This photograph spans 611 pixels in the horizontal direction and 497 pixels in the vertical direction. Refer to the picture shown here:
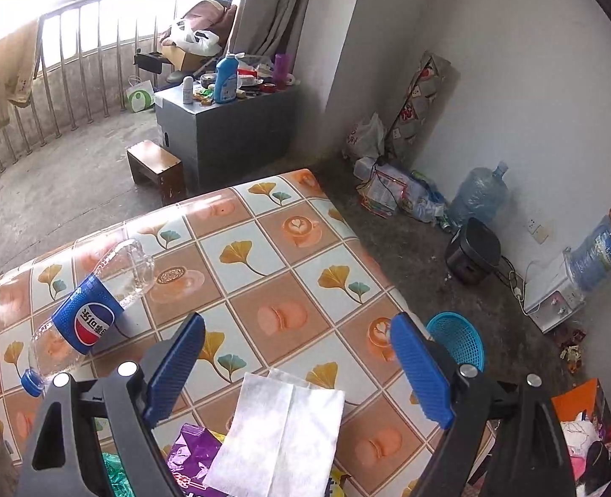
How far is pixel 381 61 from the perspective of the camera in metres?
1.062

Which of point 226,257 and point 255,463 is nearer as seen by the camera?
point 255,463

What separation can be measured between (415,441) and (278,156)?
1.308m

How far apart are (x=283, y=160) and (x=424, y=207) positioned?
77.1 cm

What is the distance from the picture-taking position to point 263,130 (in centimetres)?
106.3

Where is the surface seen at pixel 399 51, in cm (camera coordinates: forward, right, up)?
(106.7, 53.3, 108.6)

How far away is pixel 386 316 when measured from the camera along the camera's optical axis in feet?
1.087

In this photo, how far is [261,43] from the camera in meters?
0.986

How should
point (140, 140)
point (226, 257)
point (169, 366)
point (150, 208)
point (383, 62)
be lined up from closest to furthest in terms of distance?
point (169, 366) < point (226, 257) < point (150, 208) < point (383, 62) < point (140, 140)

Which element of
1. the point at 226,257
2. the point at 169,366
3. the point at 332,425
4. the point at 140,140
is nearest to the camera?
the point at 169,366

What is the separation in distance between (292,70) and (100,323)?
4.441 ft

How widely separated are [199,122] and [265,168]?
51.3 cm

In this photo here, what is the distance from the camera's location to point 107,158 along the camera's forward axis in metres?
1.087

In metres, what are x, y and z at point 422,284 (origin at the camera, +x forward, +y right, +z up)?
(1.009, 0.491, -0.148)

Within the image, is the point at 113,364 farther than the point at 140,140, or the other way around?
the point at 140,140

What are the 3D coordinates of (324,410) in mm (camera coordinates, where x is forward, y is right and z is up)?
(228, 21, -164)

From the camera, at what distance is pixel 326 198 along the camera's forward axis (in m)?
0.467

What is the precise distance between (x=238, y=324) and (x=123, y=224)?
0.246m

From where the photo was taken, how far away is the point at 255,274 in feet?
1.086

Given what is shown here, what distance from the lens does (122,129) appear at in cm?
128.4

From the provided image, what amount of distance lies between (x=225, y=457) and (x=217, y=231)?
0.290 m

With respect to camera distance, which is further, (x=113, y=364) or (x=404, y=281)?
(x=404, y=281)

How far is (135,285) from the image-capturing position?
26.1cm
